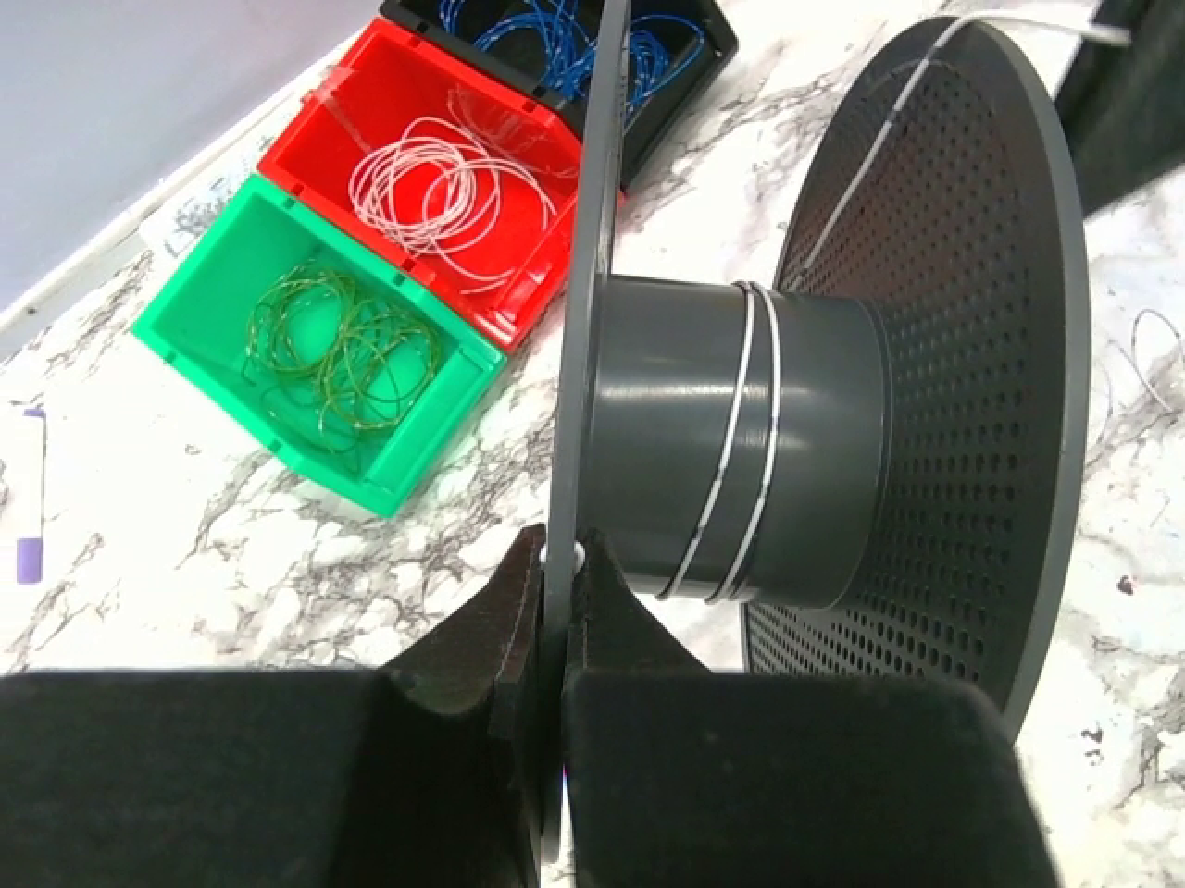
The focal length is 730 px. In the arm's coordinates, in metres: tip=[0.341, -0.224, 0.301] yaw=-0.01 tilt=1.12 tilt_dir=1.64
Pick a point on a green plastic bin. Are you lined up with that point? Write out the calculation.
Green plastic bin: pixel (265, 235)
Going straight down, the gripper lands at: (664, 598)
Error right in the picture ≈ -0.238 m
Error up in the picture ≈ 0.221 m
Picture right, in the arm's axes = (cos(yaw), sin(yaw)) = (cos(-0.01), sin(-0.01)) = (1.000, -0.010)
Picture up, in the arm's axes = (-sin(yaw), cos(yaw)) = (0.010, 1.000)
Move = error right × picture right + error up × picture up = -0.238 × (1.000, -0.010) + 0.221 × (0.010, 1.000) = (-0.236, 0.223) m
Target = tip + move = (0.341, -0.224) + (-0.236, 0.223) = (0.105, -0.001) m
Length of the move = √((-0.236)² + 0.223²) = 0.325 m
Lined up (within 0.02 m)? 0.325 ≥ 0.02, so no
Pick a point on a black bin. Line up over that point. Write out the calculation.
Black bin: pixel (680, 93)
Going straight down, the gripper lands at: (664, 598)
Error right in the picture ≈ 0.021 m
Error up in the picture ≈ 0.299 m
Picture right, in the arm's axes = (cos(yaw), sin(yaw)) = (cos(-0.01), sin(-0.01)) = (1.000, -0.010)
Picture up, in the arm's axes = (-sin(yaw), cos(yaw)) = (0.010, 1.000)
Move = error right × picture right + error up × picture up = 0.021 × (1.000, -0.010) + 0.299 × (0.010, 1.000) = (0.024, 0.299) m
Target = tip + move = (0.341, -0.224) + (0.024, 0.299) = (0.365, 0.075) m
Length of the move = √(0.024² + 0.299²) = 0.300 m
Lined up already (within 0.02 m)? 0.300 ≥ 0.02, so no
